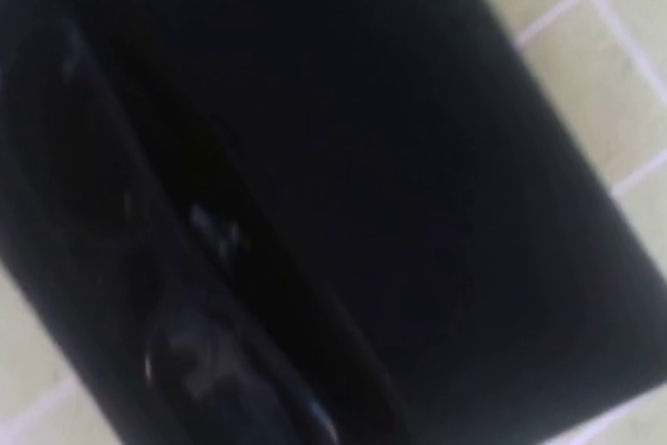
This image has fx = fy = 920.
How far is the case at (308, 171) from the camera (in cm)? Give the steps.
Actual size ≈ 12.7 cm
Endpoints: (52, 336), (510, 42)
Size in pixels = sqrt((510 - 52)^2 + (336 - 42)^2) = 544 px
Distance from the camera = focal length * actual size / size in pixels = 920 * 12.7 / 544 = 21.5 cm
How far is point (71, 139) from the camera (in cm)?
21.9
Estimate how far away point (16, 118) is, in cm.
22.0
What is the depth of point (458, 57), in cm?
19.3
